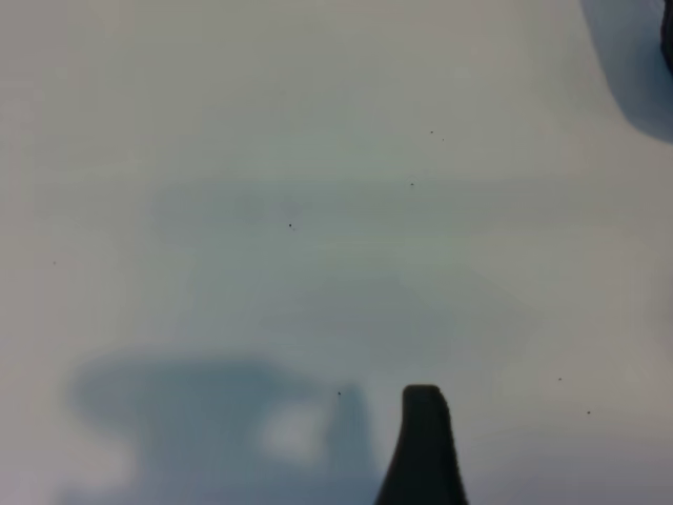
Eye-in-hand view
[request] whats closer to the camera the spot at (423, 342) or the spot at (654, 140)
[reply] The spot at (423, 342) is in front.
[request] What is the distance between the bench at (264, 210) and the spot at (423, 342), measured point to point? (in centimetres)
[reply] I'd say 12.1 cm.
[request] Between the spot at (274, 277) and the spot at (654, 140), what's the distance? (in centimetres)
[reply] Straight line: 25.7 cm.
[request] How far is the bench at (264, 210) from where the picture was taken? (in centimetres)
[reply] Its depth is about 32.8 cm.
[request] How far is the spot at (504, 41) to the spot at (501, 35)? (in centimetres)
[reply] Roughly 0.5 cm.
